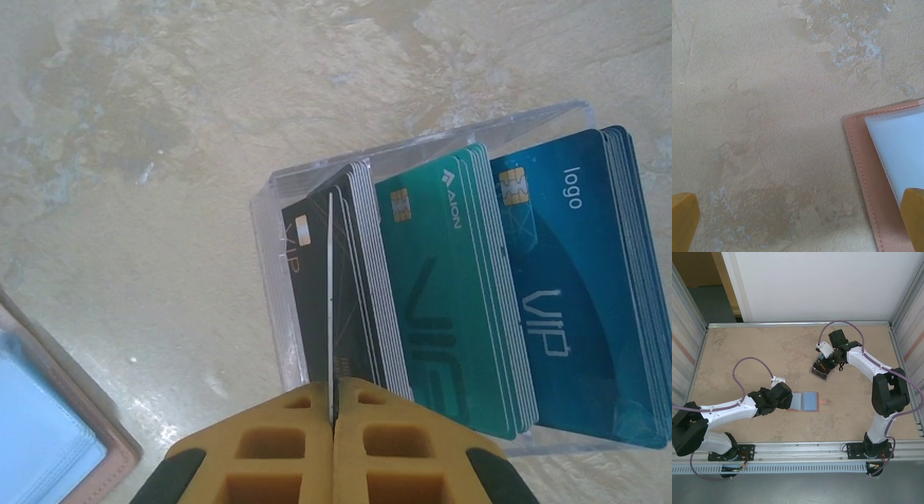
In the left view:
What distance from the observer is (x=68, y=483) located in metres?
0.18

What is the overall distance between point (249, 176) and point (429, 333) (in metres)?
0.11

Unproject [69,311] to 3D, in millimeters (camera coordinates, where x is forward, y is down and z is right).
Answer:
(191, 27, -124)

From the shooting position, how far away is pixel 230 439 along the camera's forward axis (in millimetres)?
67

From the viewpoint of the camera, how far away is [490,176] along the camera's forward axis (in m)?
0.12

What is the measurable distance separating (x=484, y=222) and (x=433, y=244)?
0.02 metres

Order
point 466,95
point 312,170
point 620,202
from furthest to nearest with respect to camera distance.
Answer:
point 466,95, point 312,170, point 620,202

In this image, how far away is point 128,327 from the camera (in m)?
0.19

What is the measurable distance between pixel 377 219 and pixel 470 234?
0.03m

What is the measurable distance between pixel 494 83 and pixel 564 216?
9.3cm

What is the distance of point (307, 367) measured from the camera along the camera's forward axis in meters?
0.15

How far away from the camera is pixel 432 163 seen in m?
0.13

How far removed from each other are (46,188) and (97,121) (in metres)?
0.04

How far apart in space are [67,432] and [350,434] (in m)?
0.17

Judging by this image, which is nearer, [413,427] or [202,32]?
[413,427]

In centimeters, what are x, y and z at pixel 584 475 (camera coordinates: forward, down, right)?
(18.1, 9.7, 10.9)

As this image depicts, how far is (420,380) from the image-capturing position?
0.480ft

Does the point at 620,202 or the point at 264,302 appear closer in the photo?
the point at 620,202

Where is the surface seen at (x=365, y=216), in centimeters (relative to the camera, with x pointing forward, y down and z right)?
(13.0, -1.1, 0.9)

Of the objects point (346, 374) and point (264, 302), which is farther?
point (264, 302)

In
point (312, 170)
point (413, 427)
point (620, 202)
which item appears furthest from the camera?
point (312, 170)

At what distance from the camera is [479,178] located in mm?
123

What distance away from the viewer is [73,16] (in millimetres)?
193
